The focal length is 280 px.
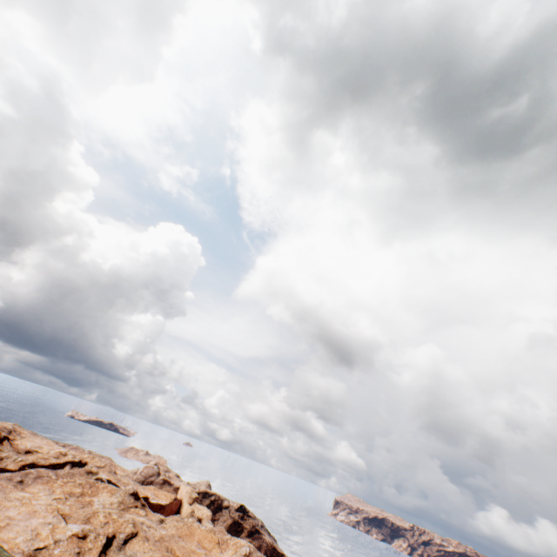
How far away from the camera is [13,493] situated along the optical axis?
37.3 meters

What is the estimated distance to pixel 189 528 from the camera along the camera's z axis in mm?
47406

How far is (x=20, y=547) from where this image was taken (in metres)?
28.8

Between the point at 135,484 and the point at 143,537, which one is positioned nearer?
the point at 143,537

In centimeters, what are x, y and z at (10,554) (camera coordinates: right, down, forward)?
(-2636, 2713, 2734)

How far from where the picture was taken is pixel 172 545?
138 ft

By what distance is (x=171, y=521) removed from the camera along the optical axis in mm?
54875

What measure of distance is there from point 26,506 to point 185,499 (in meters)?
50.4

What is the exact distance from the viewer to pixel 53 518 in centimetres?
3572

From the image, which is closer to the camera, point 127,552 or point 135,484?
point 127,552

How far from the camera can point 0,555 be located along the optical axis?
26.1 meters

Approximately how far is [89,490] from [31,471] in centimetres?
1024

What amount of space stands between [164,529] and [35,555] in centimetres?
2157

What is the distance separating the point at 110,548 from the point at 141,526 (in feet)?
19.9

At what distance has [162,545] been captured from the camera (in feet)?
134

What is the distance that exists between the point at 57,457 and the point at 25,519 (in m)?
38.9

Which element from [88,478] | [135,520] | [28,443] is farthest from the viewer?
[28,443]

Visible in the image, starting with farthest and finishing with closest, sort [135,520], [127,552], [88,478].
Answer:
[88,478]
[135,520]
[127,552]

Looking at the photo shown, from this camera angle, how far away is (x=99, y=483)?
54906 millimetres

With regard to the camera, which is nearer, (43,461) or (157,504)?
(43,461)

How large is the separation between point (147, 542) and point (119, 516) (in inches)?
235

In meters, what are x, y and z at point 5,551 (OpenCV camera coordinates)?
(-26.91, 26.91, 27.47)

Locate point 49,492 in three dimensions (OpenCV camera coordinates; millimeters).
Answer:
(-36694, 34188, 44562)
